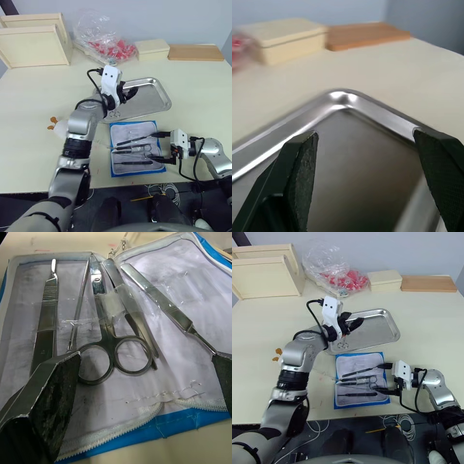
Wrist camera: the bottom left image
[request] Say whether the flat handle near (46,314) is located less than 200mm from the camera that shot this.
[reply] Yes.
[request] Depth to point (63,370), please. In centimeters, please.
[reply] 7.6cm.
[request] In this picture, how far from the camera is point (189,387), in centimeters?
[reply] 8.5cm.
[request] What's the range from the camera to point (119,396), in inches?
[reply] 3.3in.
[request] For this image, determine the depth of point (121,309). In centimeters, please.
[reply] 12.0cm.
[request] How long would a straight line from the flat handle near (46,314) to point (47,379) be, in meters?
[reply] 0.064m.
